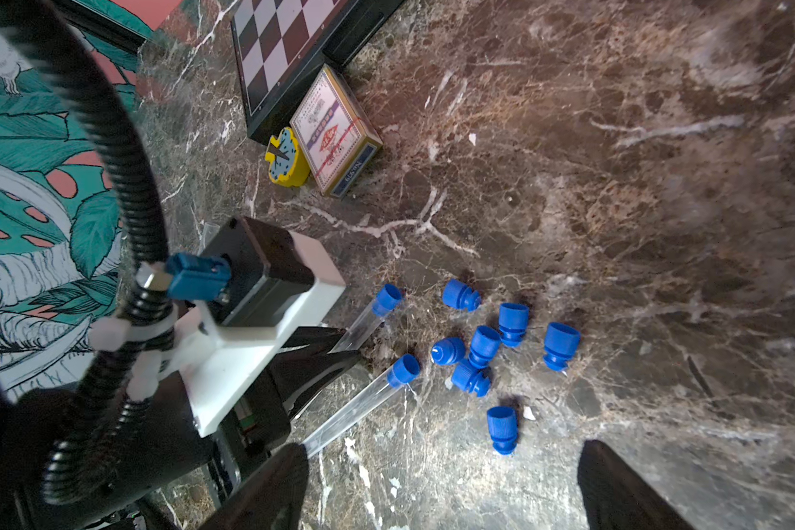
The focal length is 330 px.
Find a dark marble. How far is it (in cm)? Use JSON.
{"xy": [641, 160], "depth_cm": 15.8}
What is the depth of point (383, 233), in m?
0.248
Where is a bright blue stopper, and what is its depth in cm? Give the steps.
Location: (515, 314)
Opposite edges: (514, 303), (514, 347)
Size in the image = 347 - 303 = 44 px
Actual size ~ 2.3 cm
Depth = focal length * actual size / size in the image = 330 * 2.3 / 44 = 17.2 cm
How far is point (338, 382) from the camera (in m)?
0.263
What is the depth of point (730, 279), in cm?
13.7
